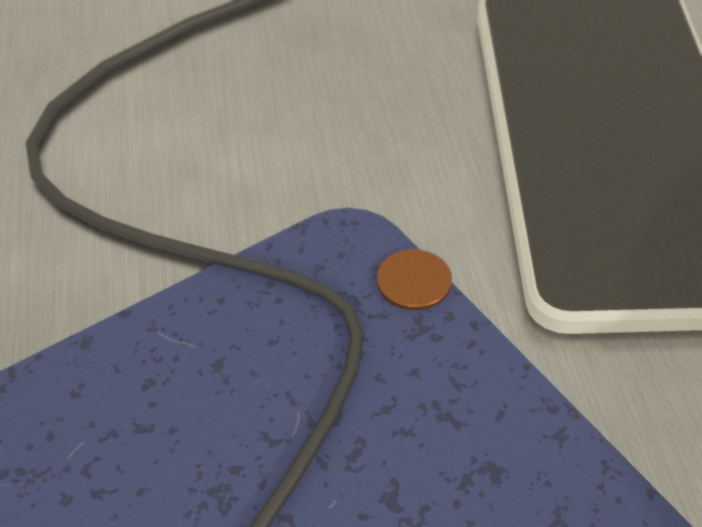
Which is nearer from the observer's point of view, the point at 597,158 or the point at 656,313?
the point at 656,313

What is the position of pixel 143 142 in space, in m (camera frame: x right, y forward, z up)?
(-0.063, 0.311, 0.037)

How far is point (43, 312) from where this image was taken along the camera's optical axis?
0.880ft

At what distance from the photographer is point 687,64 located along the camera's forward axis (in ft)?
1.046

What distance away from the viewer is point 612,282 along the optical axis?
261 mm

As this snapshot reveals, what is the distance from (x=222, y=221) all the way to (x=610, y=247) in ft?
0.352

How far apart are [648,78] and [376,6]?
9.8 centimetres

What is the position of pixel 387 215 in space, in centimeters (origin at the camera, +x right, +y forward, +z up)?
(1.0, 28.9, 1.4)

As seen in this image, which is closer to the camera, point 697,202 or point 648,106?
point 697,202

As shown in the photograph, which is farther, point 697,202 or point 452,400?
point 697,202

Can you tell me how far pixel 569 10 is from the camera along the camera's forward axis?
0.338 meters

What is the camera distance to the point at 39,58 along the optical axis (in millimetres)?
339

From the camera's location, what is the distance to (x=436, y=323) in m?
0.263

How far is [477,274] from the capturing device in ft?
0.901

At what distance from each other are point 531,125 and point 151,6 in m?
0.145

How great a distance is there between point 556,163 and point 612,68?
0.048 meters

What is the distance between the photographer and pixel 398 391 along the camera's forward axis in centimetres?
25.0
